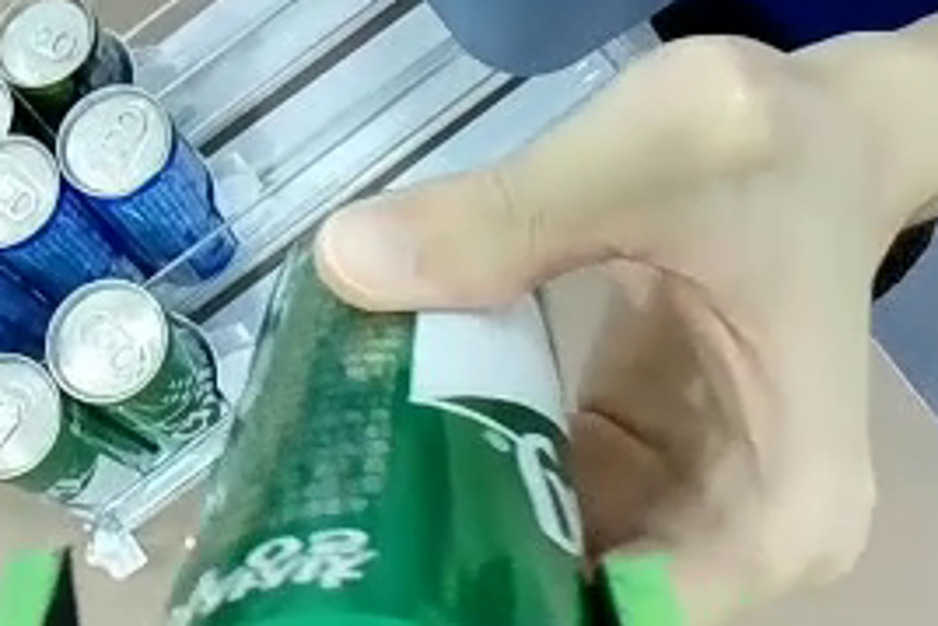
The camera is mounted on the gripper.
the blue-and-white can located at (127, 159) breadth	1.9 inches
the green can located at (127, 358) range from camera	19.8 inches
